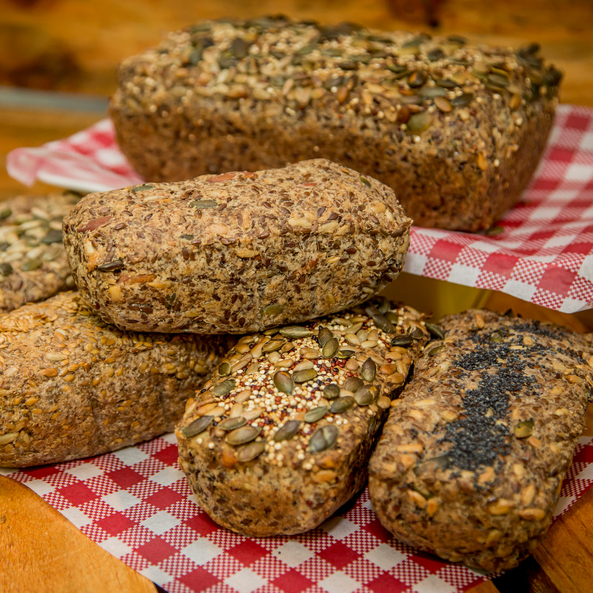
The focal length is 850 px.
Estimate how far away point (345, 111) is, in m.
0.43
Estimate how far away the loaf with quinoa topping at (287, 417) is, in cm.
32.5
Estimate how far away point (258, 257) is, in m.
0.34
